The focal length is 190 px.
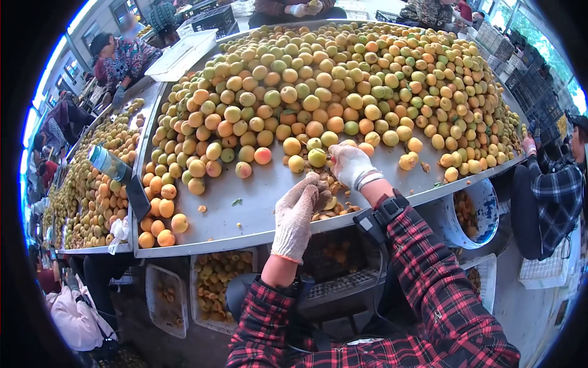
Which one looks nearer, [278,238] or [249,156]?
[278,238]

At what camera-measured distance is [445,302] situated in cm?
17.4

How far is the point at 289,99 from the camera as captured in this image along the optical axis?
48.1 centimetres

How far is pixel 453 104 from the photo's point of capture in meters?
0.48

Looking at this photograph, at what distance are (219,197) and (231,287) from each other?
252 mm

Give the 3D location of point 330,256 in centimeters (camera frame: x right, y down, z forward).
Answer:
(8.4, 29.7, 78.1)

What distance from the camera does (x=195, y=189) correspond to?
1.498ft

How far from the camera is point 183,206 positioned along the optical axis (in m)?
0.47

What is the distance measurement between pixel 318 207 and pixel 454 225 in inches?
19.68

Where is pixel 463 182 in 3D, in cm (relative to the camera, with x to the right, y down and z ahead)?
(45.2, -1.7, 42.1)

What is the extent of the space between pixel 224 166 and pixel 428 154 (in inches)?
25.21

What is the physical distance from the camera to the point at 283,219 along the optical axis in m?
0.29

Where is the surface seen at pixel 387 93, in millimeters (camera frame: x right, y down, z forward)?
(248, -308, 522)

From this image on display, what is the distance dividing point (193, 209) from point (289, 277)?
0.36m

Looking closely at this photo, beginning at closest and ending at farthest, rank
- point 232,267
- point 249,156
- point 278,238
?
point 278,238 < point 249,156 < point 232,267

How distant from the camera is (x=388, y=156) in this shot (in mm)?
521

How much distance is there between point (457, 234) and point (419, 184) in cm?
25.8

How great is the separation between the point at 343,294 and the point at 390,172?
38.6 cm

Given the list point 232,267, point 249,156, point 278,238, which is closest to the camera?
point 278,238

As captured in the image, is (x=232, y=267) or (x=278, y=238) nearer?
(x=278, y=238)

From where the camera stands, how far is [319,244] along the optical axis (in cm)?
79.1

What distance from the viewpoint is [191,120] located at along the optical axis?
1.494 feet
